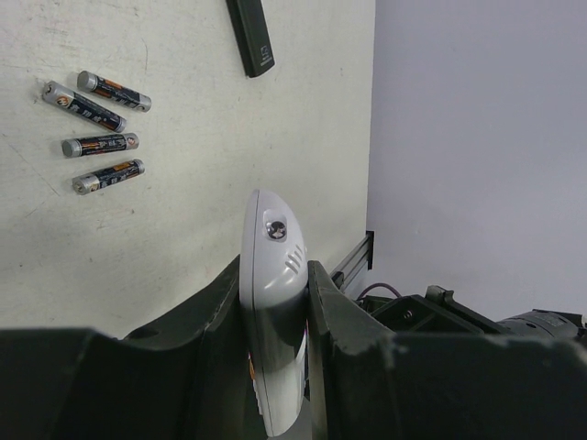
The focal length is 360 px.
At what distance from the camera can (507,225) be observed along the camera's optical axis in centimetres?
68.7

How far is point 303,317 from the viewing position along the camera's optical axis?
0.12m

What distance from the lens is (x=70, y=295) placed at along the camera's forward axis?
0.655 ft

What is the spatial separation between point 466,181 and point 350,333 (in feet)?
2.35

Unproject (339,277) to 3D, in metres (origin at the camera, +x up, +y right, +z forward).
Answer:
(-0.093, 0.085, 0.634)

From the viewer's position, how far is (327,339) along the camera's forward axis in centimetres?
6.8

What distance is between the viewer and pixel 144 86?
8.93 inches

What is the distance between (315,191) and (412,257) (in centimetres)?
38.8

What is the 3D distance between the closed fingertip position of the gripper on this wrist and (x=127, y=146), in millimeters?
127

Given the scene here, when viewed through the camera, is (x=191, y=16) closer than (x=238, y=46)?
Yes

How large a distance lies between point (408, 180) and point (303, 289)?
2.267ft

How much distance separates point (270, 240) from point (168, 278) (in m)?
0.19

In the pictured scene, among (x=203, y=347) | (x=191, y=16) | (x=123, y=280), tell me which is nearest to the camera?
(x=203, y=347)

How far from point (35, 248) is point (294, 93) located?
0.31m

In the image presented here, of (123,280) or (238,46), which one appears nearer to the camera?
(123,280)

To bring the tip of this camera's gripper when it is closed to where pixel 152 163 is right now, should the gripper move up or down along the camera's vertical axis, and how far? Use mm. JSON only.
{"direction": "up", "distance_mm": 58}

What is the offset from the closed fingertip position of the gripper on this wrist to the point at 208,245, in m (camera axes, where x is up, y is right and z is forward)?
(-0.001, -0.065, 0.156)

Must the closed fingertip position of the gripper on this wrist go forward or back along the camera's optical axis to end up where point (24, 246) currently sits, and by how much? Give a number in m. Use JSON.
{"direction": "forward", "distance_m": 0.026}

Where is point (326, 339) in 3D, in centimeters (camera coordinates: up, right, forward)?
(-2.2, 0.7, 6.8)

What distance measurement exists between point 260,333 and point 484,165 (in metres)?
0.69

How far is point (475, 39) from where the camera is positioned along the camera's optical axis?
634 millimetres

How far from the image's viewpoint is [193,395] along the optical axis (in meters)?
0.06

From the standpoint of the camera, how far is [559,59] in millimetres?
589

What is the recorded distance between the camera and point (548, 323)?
251 mm

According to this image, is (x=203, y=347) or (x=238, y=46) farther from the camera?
(x=238, y=46)

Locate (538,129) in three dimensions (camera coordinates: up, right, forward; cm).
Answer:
(16.6, 43.4, 62.6)

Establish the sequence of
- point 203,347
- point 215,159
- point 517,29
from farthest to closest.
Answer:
point 517,29, point 215,159, point 203,347
